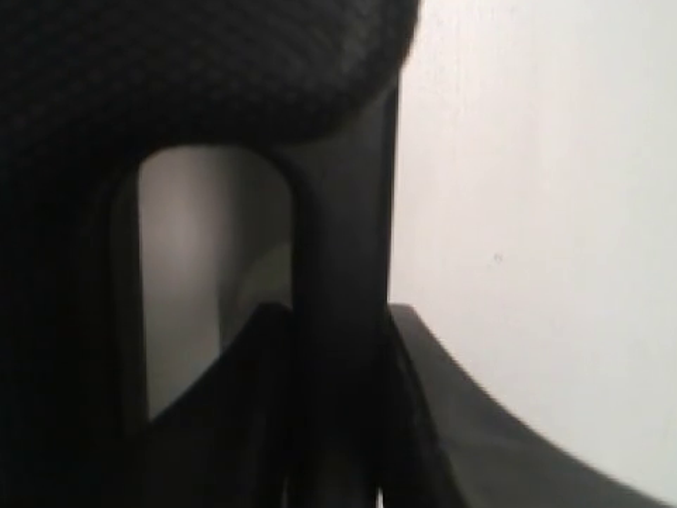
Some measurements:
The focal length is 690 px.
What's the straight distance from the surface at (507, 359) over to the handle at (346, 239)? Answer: 8.0 cm.
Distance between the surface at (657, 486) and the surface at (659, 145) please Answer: 8.8 cm.
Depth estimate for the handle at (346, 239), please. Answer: 9.4 cm.
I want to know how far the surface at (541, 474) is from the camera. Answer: 6.9 cm.
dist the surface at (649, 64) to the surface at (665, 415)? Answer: 8.5 cm.
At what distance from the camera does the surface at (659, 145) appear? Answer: 14.7 cm.
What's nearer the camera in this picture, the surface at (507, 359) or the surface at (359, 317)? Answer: The surface at (359, 317).
